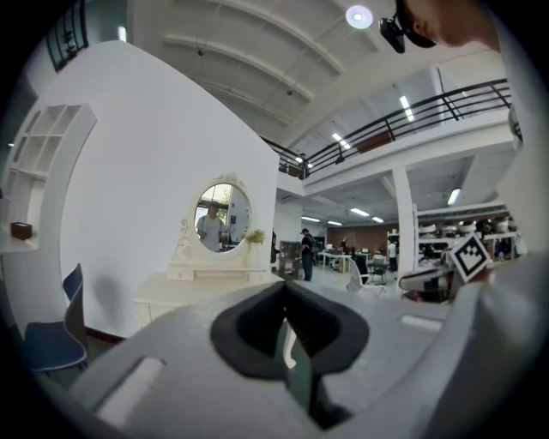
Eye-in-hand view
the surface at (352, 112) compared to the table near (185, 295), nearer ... the table near (185, 295)
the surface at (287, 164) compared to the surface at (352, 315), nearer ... the surface at (352, 315)
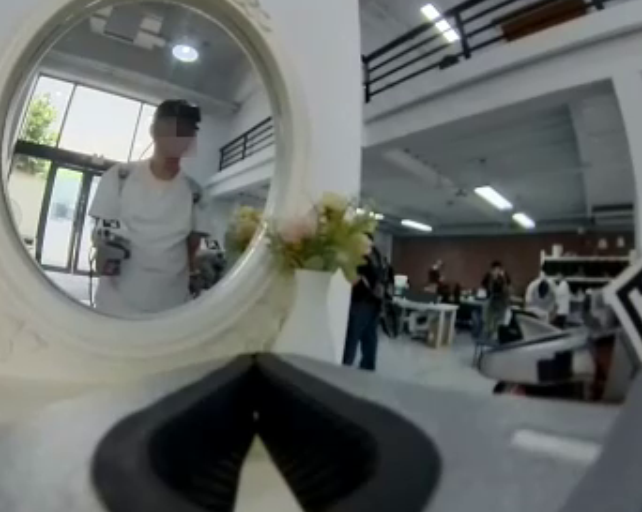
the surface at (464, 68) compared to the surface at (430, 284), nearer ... the surface at (464, 68)
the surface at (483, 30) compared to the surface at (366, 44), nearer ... the surface at (483, 30)
